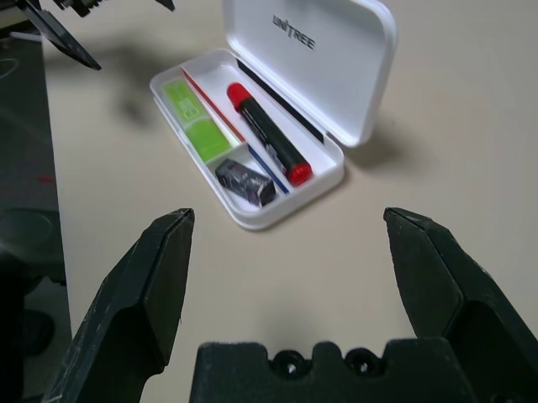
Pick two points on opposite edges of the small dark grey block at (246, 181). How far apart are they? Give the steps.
Actual size ≈ 1.9 cm
Edges: (238, 195), (253, 170)
Size in the image = √((253 − 238)² + (195 − 170)²) = 29 px
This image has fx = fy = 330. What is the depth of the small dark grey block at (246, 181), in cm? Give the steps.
Depth = focal length × actual size ÷ size in the image = 330 × 1.9 ÷ 29 = 21.6 cm
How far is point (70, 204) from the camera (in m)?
0.250
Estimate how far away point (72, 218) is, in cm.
24.2
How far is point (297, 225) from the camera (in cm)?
21.2
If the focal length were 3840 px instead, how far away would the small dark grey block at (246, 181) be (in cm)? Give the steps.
Depth = focal length × actual size ÷ size in the image = 3840 × 1.9 ÷ 29 = 251.6 cm
